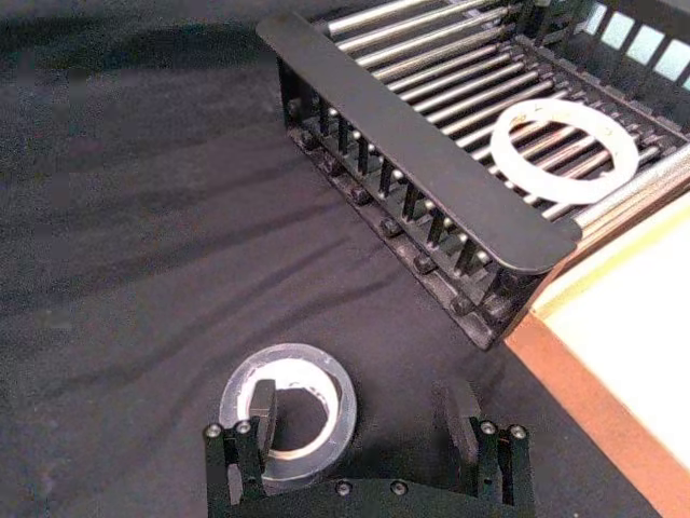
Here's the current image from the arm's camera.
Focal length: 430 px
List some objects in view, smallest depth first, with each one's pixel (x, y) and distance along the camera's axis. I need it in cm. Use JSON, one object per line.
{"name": "black metal dish rack", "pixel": [402, 127], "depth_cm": 19.6}
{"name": "clear tape roll", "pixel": [312, 369], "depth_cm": 19.8}
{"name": "white ring", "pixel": [291, 373], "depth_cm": 20.4}
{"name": "white ring", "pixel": [544, 186], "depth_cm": 26.7}

